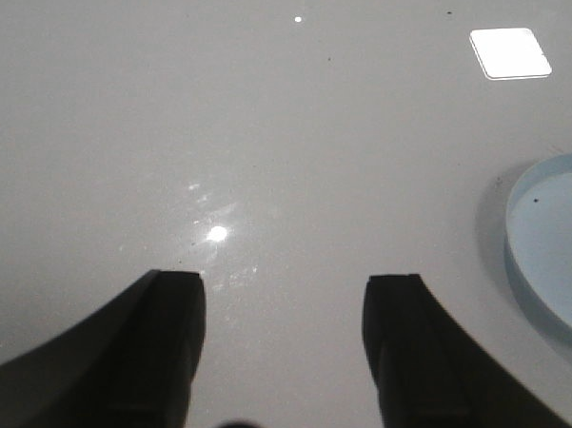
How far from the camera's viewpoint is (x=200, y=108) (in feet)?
1.49

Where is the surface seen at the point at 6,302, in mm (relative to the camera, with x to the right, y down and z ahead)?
(-208, 66, 355)

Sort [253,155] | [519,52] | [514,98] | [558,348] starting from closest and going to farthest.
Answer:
1. [558,348]
2. [253,155]
3. [514,98]
4. [519,52]

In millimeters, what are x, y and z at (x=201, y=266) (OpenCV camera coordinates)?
(-67, 42, 371)

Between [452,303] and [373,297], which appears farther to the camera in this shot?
[452,303]

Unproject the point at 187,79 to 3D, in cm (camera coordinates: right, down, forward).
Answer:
(-10.0, -13.7, 47.4)

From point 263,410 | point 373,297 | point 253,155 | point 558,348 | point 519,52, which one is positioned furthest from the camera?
point 519,52

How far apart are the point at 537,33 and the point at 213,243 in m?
0.43

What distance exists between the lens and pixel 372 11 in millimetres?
534

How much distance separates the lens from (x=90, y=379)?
0.249 feet

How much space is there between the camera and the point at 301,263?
1.226 ft

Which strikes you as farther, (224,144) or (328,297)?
(224,144)

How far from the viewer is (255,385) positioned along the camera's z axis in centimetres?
32.8

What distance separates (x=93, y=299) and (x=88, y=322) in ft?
0.95

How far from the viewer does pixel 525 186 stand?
1.340ft

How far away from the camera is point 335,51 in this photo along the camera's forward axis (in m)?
0.50

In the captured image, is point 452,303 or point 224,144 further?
point 224,144

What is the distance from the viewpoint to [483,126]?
45.0cm

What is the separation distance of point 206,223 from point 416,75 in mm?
270

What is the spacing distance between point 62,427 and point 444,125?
440mm

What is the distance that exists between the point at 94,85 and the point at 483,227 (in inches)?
15.38

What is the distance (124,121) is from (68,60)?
0.11 metres

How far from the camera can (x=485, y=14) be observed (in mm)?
536
